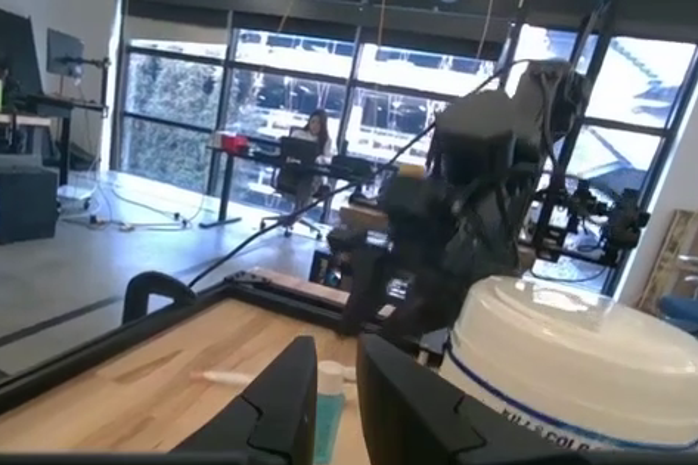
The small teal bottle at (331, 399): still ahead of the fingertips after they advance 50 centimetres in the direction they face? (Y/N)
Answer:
N
